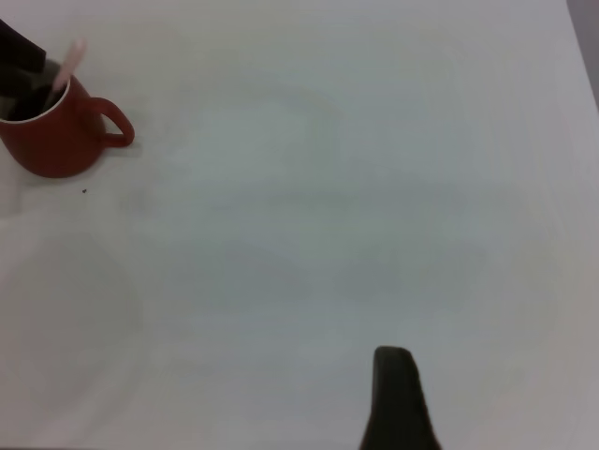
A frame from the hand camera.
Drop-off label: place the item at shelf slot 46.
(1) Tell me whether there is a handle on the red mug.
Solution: Yes, there is.
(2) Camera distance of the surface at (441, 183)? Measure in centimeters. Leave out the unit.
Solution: 41.0
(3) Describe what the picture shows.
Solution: A red mug holding a pink item and something dark sits at the upper left of a mostly empty, pale tabletop, with a dark gripper finger at the bottom edge.
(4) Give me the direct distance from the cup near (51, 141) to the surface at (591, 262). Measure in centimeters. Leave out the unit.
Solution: 37.0
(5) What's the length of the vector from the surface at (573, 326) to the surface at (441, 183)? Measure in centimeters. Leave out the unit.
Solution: 12.7
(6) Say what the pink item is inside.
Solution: In the red mug.
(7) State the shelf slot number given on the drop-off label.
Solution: The label gives shelf slot 46.
